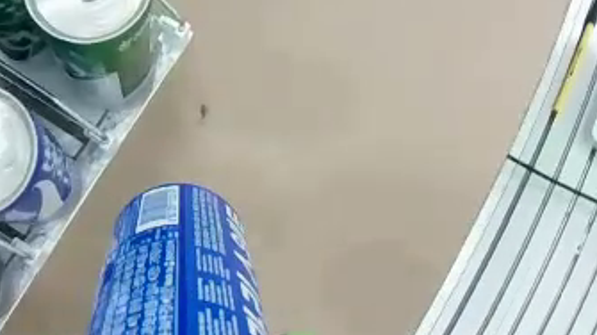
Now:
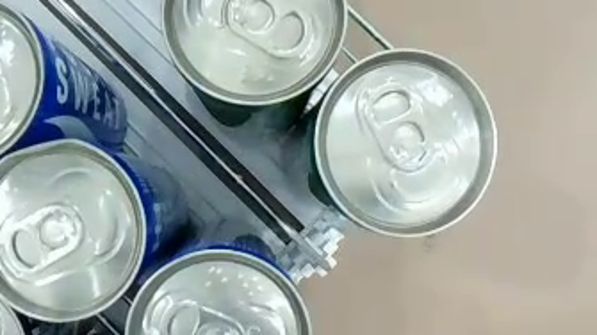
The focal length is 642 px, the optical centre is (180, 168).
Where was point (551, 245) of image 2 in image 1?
[316, 107]
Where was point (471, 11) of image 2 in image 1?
out of view
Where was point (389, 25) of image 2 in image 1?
out of view
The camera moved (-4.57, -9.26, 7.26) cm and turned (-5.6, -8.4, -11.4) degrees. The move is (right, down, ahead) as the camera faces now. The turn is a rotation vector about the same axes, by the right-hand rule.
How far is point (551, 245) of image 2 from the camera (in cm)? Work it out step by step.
Same point in image 1: (316, 107)
Lens distortion: too large to triangulate
Estimated depth: about 29.7 cm
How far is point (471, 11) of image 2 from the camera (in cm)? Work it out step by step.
Same point in image 1: out of view, so can't triangulate
Estimated depth: about 30.3 cm
